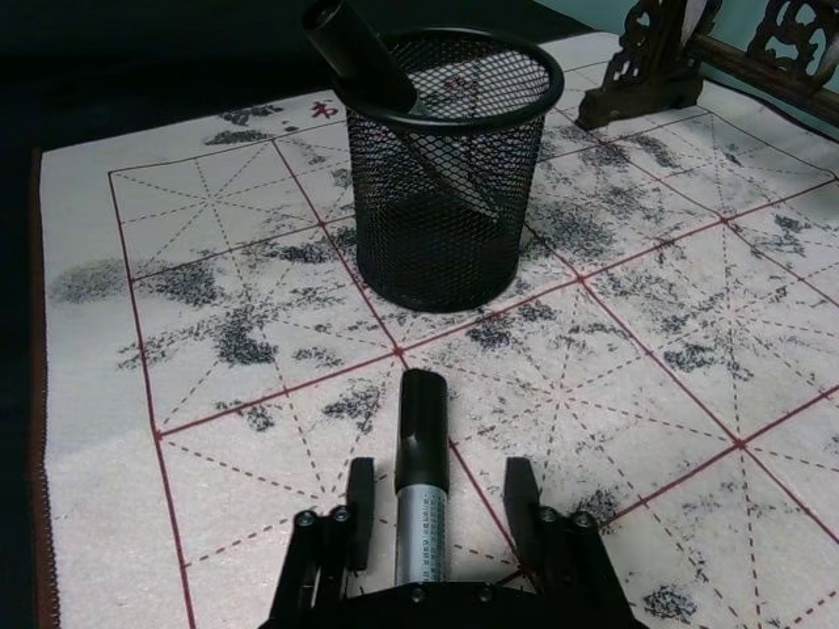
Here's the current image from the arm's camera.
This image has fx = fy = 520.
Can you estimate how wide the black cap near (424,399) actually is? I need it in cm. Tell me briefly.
1.7 centimetres wide.
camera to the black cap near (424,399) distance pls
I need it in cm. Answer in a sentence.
It's roughly 19.0 centimetres from the lens.
